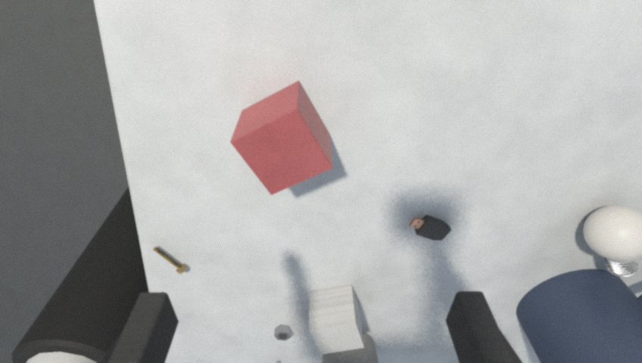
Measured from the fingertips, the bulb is 20.2 cm away.
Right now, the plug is 14.0 cm from the gripper tips.
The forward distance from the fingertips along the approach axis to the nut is 9.7 cm.
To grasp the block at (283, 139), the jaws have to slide left.
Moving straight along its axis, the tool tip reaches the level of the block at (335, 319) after 7.7 cm.
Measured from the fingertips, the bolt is 17.1 cm away.
